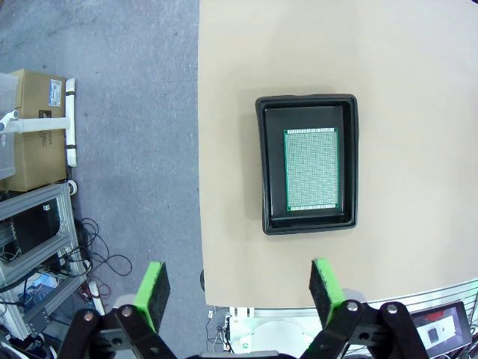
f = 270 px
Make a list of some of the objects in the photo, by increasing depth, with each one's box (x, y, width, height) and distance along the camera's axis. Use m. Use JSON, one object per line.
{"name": "black plastic tray", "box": [255, 94, 103, 141], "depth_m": 0.367}
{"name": "green perforated circuit board", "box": [284, 128, 56, 83], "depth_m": 0.380}
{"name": "white pipe", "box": [0, 117, 70, 16], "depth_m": 0.961}
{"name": "aluminum frame", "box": [0, 182, 87, 158], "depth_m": 1.096}
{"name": "cardboard box", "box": [1, 70, 65, 121], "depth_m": 1.099}
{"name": "white pipe", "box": [65, 79, 12, 88], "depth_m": 1.208}

